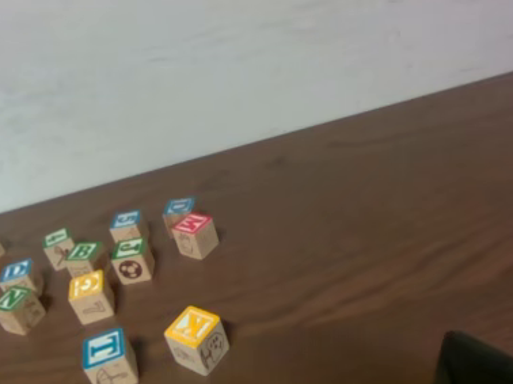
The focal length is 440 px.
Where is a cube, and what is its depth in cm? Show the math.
Position in the image: (197, 339)
Opposite edges: (177, 320), (220, 360)
Apparent size = sqrt((220 - 177)^2 + (360 - 320)^2) = 59 px
True size: about 4.0 cm
Distance = focal length * true size / apparent size = 440 * 4.0 / 59 = 29.8 cm
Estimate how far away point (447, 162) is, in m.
0.446
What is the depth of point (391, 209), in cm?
40.4
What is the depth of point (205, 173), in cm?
57.1
